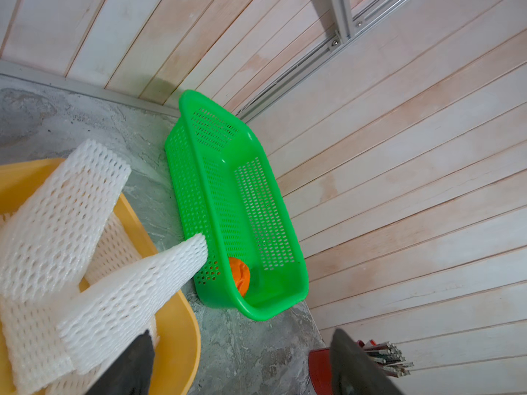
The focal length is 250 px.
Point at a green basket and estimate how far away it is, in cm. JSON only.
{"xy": [228, 197], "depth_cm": 55.0}
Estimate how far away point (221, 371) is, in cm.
35.6
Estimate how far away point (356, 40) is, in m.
0.603
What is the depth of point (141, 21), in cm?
35.8
